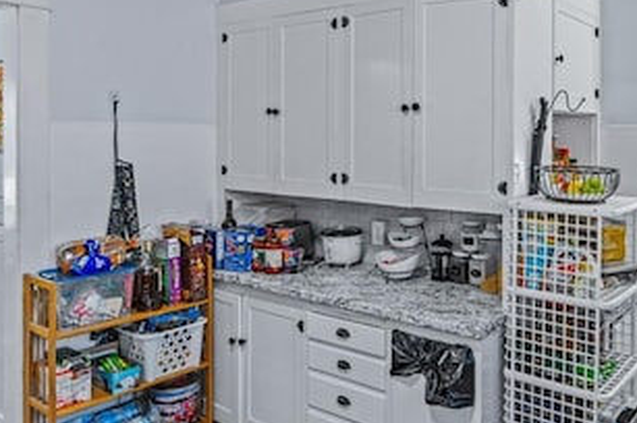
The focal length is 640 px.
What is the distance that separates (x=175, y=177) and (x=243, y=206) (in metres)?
0.41

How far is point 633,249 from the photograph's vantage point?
3.09 metres

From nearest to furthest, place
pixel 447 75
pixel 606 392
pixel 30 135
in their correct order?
pixel 606 392 < pixel 447 75 < pixel 30 135

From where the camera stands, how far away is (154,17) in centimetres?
336

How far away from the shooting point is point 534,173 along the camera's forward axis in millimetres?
2483

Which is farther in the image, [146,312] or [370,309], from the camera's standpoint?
[146,312]

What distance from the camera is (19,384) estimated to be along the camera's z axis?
3.10 m

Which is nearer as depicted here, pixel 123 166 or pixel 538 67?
pixel 538 67

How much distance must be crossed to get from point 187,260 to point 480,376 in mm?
1546

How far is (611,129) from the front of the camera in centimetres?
310

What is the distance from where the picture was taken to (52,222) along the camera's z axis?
10.3ft

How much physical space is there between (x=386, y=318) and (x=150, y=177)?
1540mm

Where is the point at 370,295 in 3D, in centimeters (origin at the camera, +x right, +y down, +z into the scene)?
(23, 35, 274)

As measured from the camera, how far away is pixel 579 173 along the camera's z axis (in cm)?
219

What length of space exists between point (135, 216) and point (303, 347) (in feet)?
3.49

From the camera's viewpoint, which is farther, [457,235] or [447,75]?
[457,235]

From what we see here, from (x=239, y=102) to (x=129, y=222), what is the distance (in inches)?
32.5

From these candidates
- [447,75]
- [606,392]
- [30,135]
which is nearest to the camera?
[606,392]

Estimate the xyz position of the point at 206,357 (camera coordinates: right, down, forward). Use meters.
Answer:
(-0.52, 0.71, 3.36)

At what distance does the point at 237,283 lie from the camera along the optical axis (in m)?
3.22

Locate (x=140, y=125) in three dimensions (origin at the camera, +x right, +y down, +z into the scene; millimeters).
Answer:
(-870, -443, 3360)

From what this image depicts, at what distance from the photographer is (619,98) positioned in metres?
3.07

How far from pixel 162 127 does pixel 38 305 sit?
102 cm
